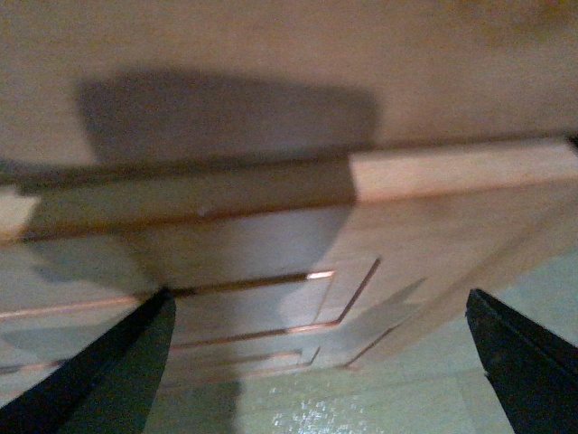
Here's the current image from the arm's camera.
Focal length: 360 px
From the lens, the spot at pixel (315, 316) is about fourteen centimetres away.
The spot at pixel (97, 260) and the spot at pixel (178, 246) are two centimetres apart.
Measured point to point, the spot at pixel (39, 230) and the spot at pixel (240, 330) are nine centimetres apart.
The image puts the spot at pixel (178, 246) at a depth of eight centimetres.
The spot at pixel (208, 61) lies at roughly five centimetres from the camera.
